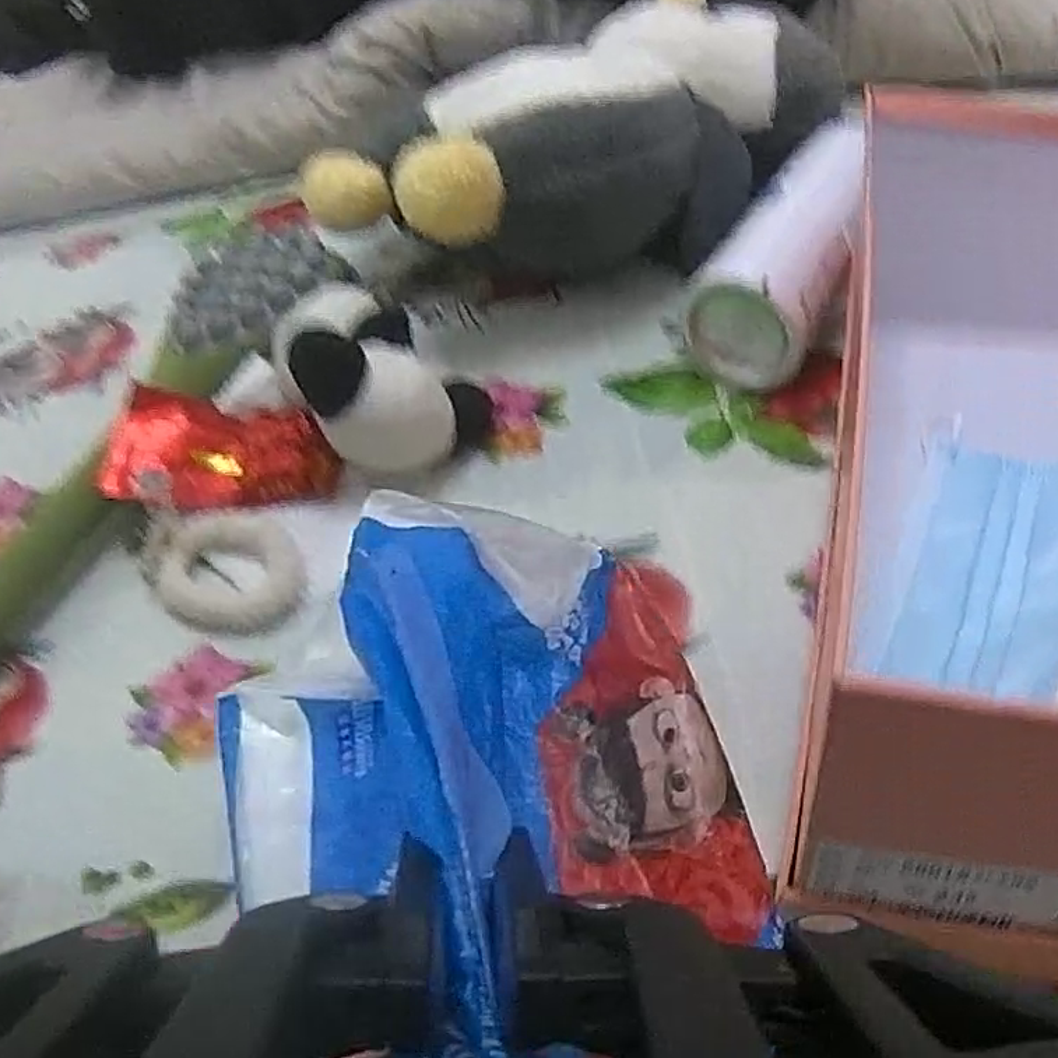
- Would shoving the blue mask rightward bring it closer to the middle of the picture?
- No.
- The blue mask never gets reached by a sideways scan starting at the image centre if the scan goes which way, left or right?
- Left.
